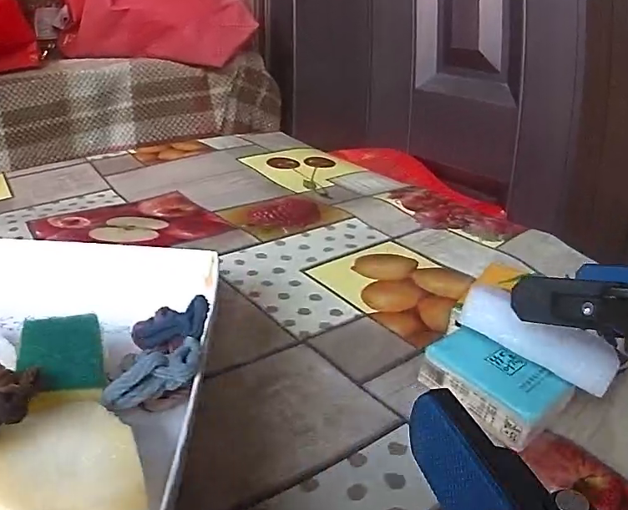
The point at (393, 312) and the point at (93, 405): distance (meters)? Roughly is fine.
0.21m
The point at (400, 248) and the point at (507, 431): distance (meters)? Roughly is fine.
0.23m
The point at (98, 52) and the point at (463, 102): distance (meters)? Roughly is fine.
0.59m
